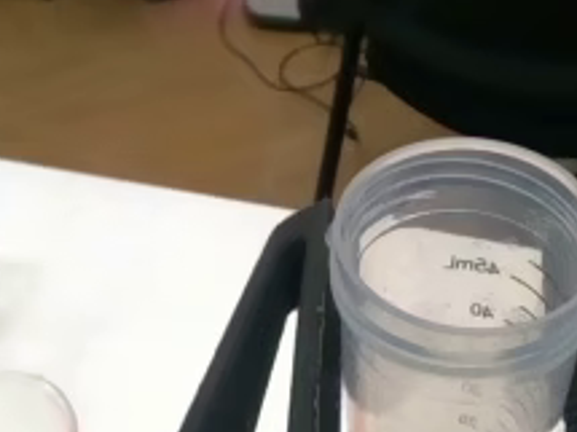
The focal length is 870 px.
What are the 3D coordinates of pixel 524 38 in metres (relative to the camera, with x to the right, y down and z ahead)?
(0.270, -0.200, 0.984)

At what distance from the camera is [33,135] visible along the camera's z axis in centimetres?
202.4

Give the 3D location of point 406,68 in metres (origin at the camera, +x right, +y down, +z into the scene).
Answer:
(0.155, -0.189, 1.132)

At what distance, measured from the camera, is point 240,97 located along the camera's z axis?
2.02 meters

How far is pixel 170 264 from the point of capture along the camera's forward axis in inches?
20.15

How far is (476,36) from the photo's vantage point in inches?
40.61

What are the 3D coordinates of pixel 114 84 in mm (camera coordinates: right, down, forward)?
(-404, -306, 2142)

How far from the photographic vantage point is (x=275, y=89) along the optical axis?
6.619 feet

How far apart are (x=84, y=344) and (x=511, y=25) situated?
2.253 feet

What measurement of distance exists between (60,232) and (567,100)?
25.27 inches

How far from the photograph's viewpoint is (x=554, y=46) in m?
0.97

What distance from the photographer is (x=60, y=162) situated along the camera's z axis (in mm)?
1922

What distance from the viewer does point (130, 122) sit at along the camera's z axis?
78.93 inches

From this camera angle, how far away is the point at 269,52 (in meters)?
2.16
